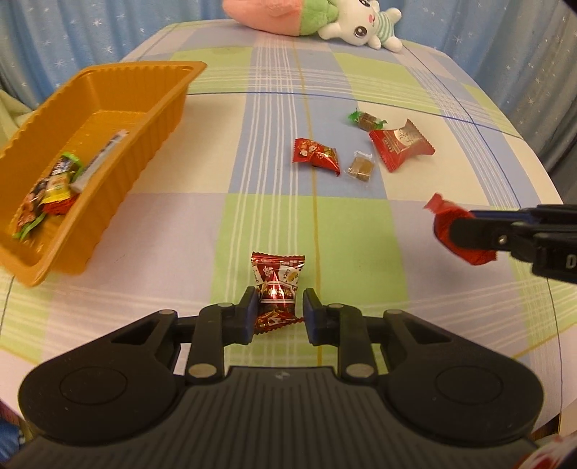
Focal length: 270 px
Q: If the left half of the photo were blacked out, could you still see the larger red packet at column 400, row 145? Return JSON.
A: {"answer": "yes"}
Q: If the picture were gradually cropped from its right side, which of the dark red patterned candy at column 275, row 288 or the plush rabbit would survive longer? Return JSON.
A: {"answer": "the dark red patterned candy"}
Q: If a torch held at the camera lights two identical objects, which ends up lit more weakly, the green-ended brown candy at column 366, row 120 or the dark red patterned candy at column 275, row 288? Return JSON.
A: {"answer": "the green-ended brown candy"}
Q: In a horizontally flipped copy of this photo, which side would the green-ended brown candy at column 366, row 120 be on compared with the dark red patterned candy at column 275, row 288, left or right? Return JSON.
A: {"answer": "left"}
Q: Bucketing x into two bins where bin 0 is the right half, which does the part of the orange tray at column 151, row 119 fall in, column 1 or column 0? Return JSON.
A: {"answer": "column 1"}
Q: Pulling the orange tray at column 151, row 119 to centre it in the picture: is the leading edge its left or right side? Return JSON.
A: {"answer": "right"}
